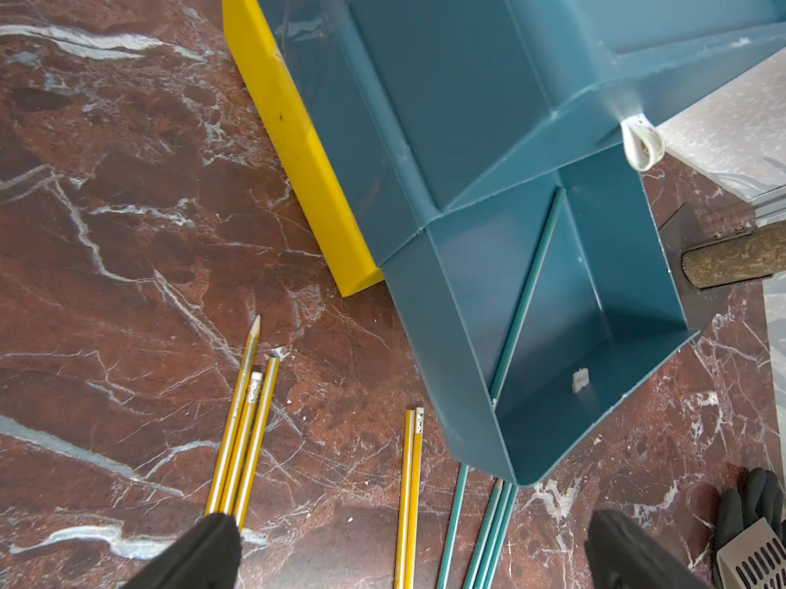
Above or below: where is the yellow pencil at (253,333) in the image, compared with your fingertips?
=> above
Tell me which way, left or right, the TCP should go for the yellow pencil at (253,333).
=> left
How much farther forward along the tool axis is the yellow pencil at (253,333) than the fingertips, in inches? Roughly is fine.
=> approximately 6 in
